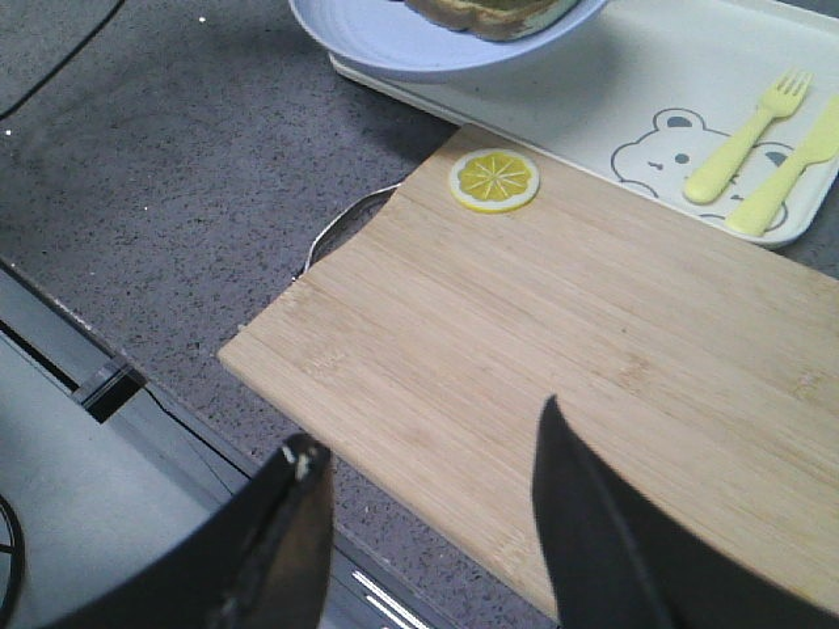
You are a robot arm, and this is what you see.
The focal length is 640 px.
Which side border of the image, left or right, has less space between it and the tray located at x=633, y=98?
right
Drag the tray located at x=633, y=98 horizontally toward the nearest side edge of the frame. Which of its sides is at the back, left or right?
left
